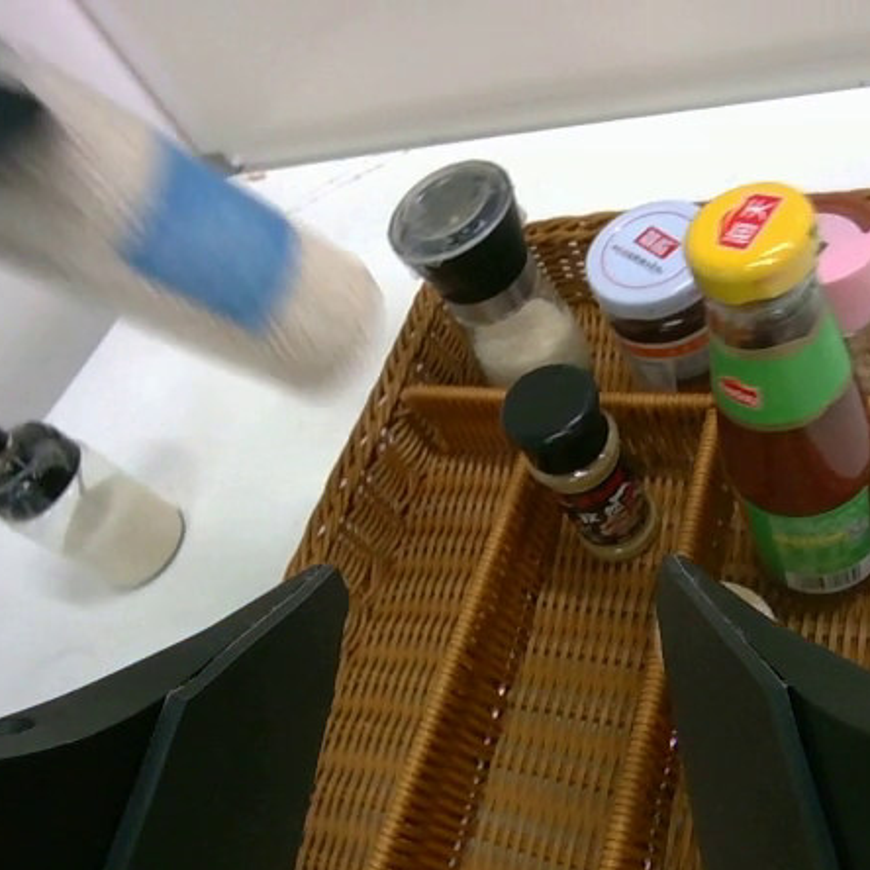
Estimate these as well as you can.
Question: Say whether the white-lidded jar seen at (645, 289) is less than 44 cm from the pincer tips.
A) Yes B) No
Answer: A

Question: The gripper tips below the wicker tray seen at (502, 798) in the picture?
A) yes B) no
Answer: B

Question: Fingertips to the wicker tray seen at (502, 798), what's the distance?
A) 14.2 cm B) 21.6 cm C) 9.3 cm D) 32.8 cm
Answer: B

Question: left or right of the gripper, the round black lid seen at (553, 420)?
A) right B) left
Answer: A

